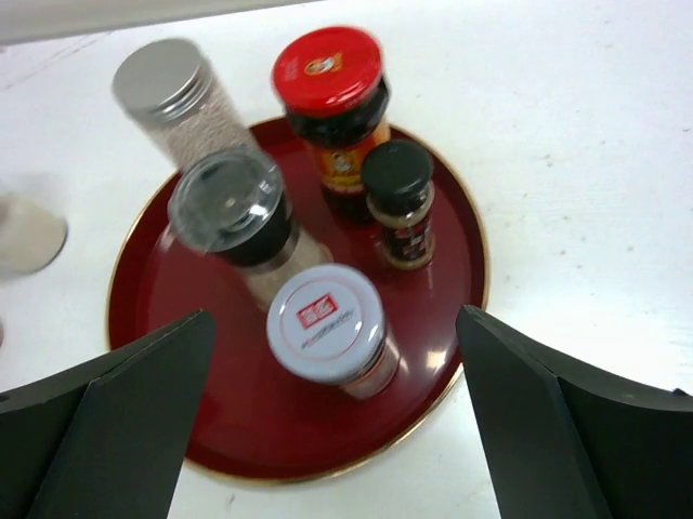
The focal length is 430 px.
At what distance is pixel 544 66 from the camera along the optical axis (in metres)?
0.387

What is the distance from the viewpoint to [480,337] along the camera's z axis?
4.86 inches

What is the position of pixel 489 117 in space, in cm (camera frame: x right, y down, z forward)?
(12.5, -12.9, 37.5)

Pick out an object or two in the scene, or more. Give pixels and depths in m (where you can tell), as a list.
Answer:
- white-lidded jar (325, 322): 0.221 m
- red-lidded dark jar (328, 79): 0.238 m
- clear-topped grinder (232, 209)
- silver-lidded shaker (164, 81): 0.244 m
- round red tray (164, 282): 0.370 m
- small black-capped bottle (399, 193): 0.235 m

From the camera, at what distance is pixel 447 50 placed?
419mm

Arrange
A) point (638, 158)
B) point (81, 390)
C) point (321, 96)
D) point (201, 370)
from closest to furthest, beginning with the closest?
point (81, 390), point (201, 370), point (321, 96), point (638, 158)

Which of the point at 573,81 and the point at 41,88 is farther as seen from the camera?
the point at 41,88

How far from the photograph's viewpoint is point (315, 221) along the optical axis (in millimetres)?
362

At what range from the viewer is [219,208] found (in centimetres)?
21.8

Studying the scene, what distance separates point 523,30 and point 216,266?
1.207 feet

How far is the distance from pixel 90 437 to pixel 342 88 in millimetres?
207

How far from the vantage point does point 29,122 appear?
512mm

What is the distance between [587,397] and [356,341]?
0.149m

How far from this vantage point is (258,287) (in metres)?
0.280

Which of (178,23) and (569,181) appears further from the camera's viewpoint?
(178,23)

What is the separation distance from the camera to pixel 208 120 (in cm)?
26.2

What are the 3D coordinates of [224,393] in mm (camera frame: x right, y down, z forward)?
(-92, 97, 317)

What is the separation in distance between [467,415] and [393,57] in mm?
345
